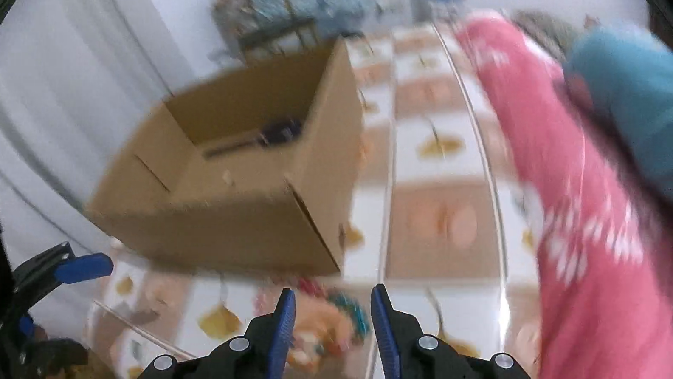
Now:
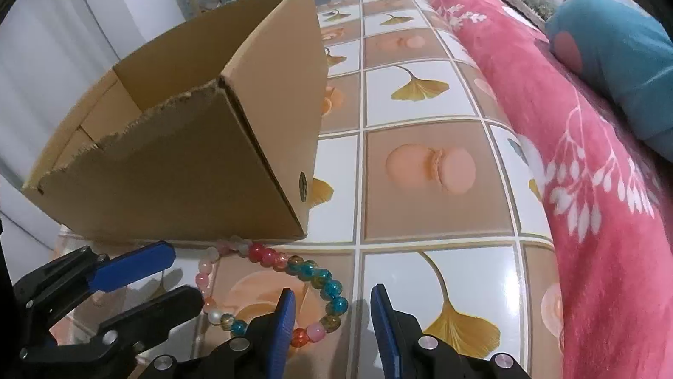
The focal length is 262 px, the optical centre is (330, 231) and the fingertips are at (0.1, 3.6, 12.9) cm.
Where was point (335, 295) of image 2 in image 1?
[361, 319]
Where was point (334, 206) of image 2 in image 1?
[364, 250]
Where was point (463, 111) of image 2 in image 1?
[474, 171]
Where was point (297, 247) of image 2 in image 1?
[335, 282]
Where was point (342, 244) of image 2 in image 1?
[369, 281]
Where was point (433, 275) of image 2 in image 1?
[434, 308]
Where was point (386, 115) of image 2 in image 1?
[410, 170]
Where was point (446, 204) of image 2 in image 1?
[450, 254]
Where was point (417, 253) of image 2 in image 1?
[424, 289]
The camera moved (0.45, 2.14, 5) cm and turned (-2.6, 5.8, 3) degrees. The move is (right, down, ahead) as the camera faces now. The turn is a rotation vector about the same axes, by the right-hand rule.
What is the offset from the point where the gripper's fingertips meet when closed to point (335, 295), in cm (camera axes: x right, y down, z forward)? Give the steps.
Match in image 1: (361, 319)
Lens distortion: too large to triangulate
Depth by eye ~ 13.9 cm
Right of the camera = (x - centre x) * depth / focal length = (335 - 330) * 13.9 / 262 = 0.3 cm
Down from the camera = (y - centre y) * depth / focal length = (295 - 231) * 13.9 / 262 = 3.4 cm
From the fingertips = (right, down, depth) - fingertips = (0.3, 3.4, 13.9) - (0.1, 3.6, 12.9) = (0.2, -0.2, 1.0) cm
Between the fingers? maybe
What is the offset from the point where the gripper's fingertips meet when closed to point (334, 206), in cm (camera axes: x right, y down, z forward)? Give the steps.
Match in image 1: (364, 250)
Lens distortion: small
Corrected for the turn = (364, 250) rotated by (2.6, -5.8, -3) degrees = (338, 237)
Shift in y = 237 - 206 = 31 px
Pixels from centre = 237 - 231 = 6 px
Depth = (focal length * move down - pixels from centre * move ahead) / shift = (262 * 2.14 - 6 * 5) / 31 = (560.68 - 30) / 31 = 530.68 / 31 = 17.1 cm
Right of the camera = (x - centre x) * depth / focal length = (334 - 330) * 17.1 / 262 = 0.3 cm
Down from the camera = (y - centre y) * depth / focal length = (206 - 231) * 17.1 / 262 = -1.6 cm
From the fingertips = (right, down, depth) - fingertips = (0.3, -1.6, 17.1) - (0.1, 3.6, 12.9) = (0.2, -5.2, 4.2) cm
Between the fingers? no
